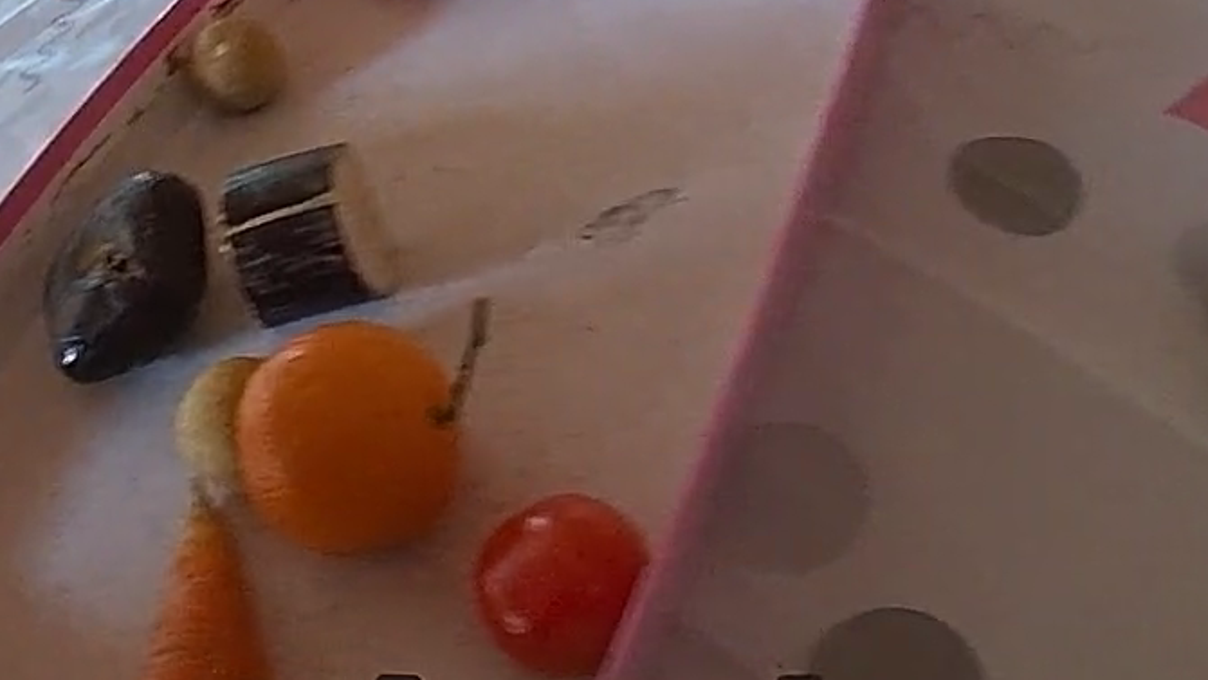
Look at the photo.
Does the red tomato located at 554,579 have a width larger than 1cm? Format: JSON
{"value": true}
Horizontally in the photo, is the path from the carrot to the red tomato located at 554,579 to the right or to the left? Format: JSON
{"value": "right"}
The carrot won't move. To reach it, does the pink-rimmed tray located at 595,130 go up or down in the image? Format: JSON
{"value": "down"}
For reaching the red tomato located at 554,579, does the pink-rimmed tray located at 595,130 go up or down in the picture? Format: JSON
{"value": "down"}
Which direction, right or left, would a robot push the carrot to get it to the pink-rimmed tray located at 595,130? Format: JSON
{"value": "right"}
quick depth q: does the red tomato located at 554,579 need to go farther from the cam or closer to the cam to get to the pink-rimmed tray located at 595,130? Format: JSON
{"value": "farther"}
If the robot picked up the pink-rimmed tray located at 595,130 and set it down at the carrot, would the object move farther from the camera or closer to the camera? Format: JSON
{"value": "closer"}
